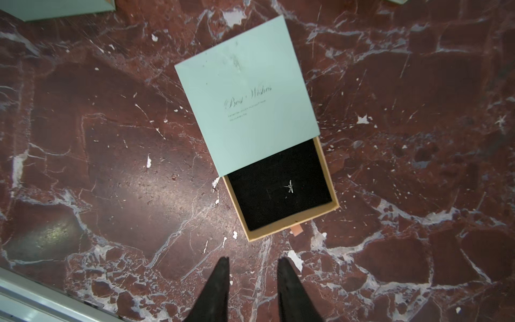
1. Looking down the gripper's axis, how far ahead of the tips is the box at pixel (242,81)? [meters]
0.09
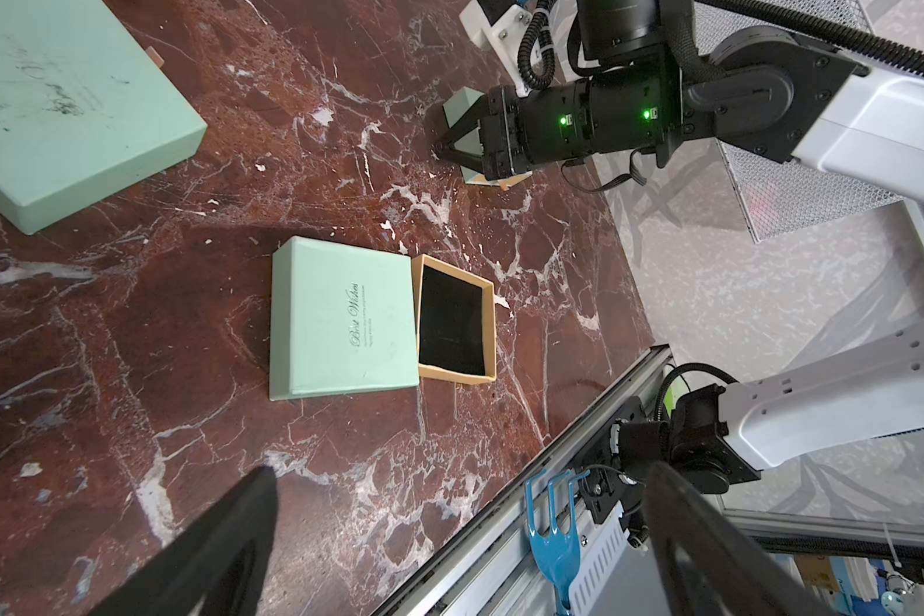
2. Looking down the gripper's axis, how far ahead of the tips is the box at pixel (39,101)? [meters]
0.13
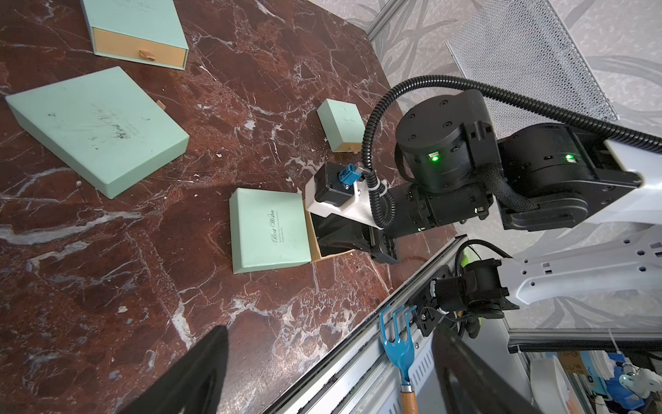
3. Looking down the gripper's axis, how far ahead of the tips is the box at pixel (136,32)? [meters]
0.26
